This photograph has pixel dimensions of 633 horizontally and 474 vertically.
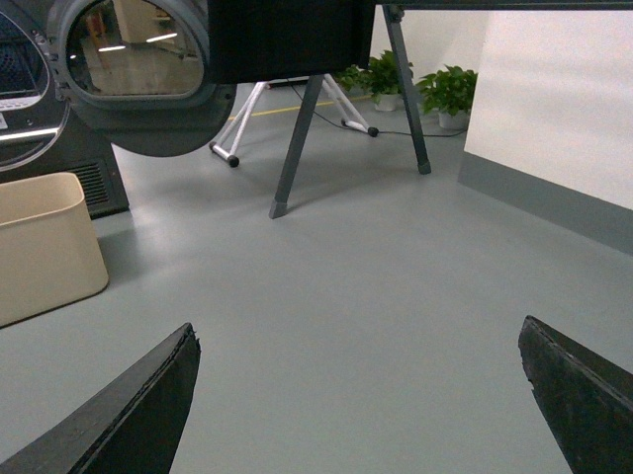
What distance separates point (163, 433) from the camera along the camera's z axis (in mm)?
82

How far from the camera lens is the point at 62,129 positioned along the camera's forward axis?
116.5 centimetres

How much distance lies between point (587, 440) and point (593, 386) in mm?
12

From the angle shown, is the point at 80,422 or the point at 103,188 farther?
the point at 103,188

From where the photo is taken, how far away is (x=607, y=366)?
78mm

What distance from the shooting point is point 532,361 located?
3.72 inches

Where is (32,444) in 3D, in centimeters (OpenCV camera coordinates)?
(-4.5, 3.2, 6.2)

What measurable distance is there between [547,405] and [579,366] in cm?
1.6

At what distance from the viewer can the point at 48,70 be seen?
1.149 metres

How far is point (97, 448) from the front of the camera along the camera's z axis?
0.062 meters

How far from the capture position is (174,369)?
85 mm

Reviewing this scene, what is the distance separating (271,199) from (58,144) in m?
0.670

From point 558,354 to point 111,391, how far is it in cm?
9.1

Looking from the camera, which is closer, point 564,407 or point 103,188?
point 564,407

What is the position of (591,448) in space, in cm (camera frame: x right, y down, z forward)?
(5.4, 4.1, 7.7)

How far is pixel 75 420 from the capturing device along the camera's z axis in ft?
0.217
